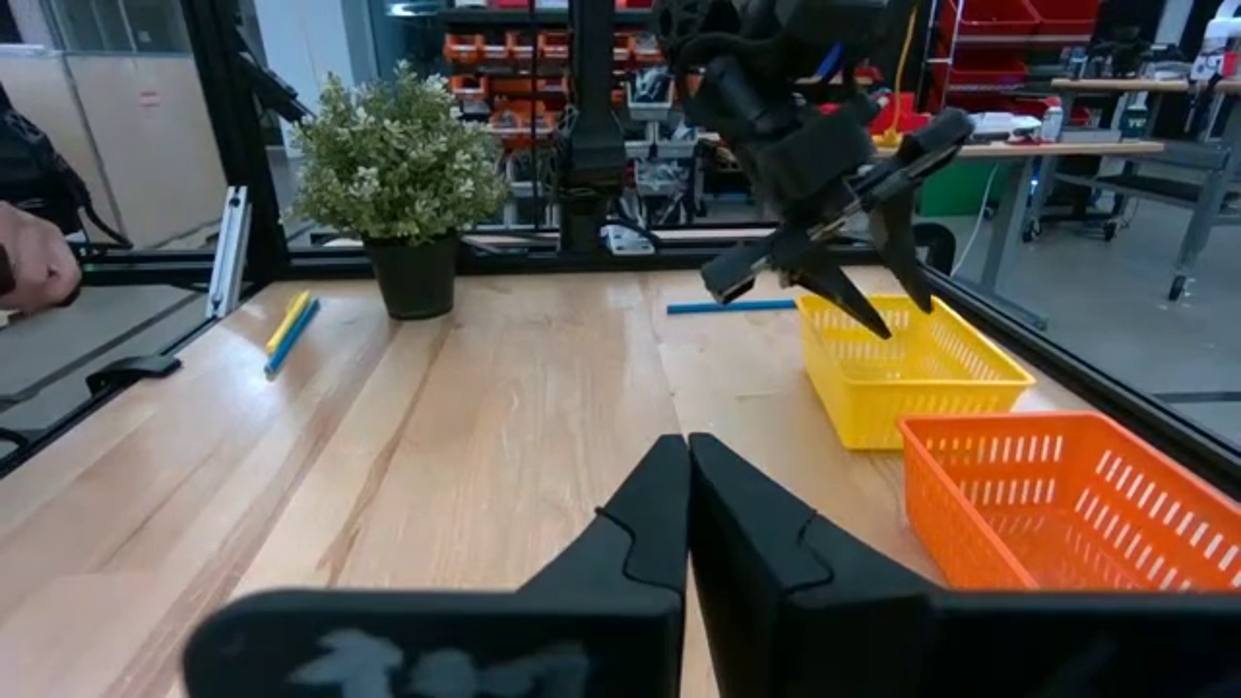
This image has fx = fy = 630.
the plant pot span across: 7.1 cm
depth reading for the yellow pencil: 64.1 cm
